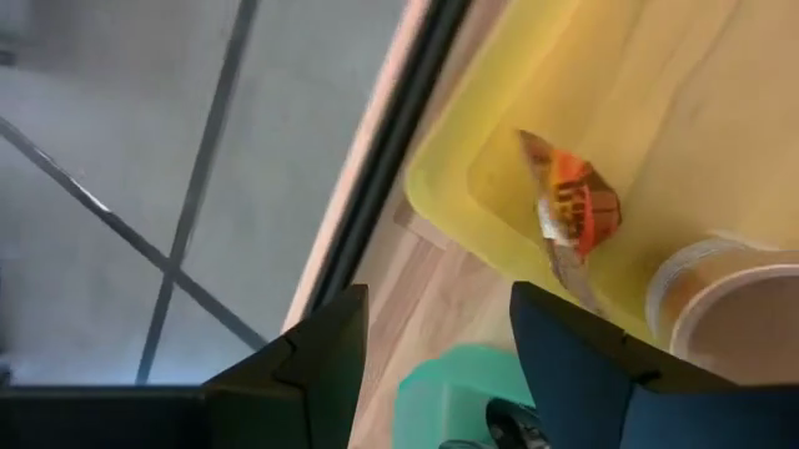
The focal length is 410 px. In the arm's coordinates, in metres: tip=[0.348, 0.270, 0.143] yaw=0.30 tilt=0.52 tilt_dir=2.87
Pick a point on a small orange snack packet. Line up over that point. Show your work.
Small orange snack packet: at (573, 207)
Where the gripper would land: (528, 241)
Offset right in the image ≈ 0.030 m
Offset up in the image ≈ 0.023 m
Image right, in the arm's axes = (cos(yaw), sin(yaw)) = (cos(0.30), sin(0.30)) = (0.955, 0.296)
Image up, in the arm's axes = (-sin(yaw), cos(yaw)) = (-0.296, 0.955)
Move = offset right × image right + offset up × image up = 0.030 × (0.955, 0.296) + 0.023 × (-0.296, 0.955) = (0.022, 0.031) m
Target = tip + move = (0.348, 0.270) + (0.022, 0.031) = (0.370, 0.301) m
Distance to move = √(0.022² + 0.031²) = 0.038 m
Lined up already (within 0.02 m)? 0.038 ≥ 0.02, so no
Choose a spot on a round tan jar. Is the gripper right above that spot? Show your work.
Round tan jar: at (730, 299)
Where the gripper would land: (528, 241)
Offset right in the image ≈ 0.073 m
Offset up in the image ≈ -0.003 m
Image right, in the arm's axes = (cos(yaw), sin(yaw)) = (cos(0.30), sin(0.30)) = (0.955, 0.296)
Image up, in the arm's axes = (-sin(yaw), cos(yaw)) = (-0.296, 0.955)
Move = offset right × image right + offset up × image up = 0.073 × (0.955, 0.296) + (-0.003) × (-0.296, 0.955) = (0.071, 0.019) m
Target = tip + move = (0.348, 0.270) + (0.071, 0.019) = (0.419, 0.289) m
Distance to move = √(0.071² + 0.019²) = 0.073 m
Lined up (within 0.02 m)? 0.073 ≥ 0.02, so no
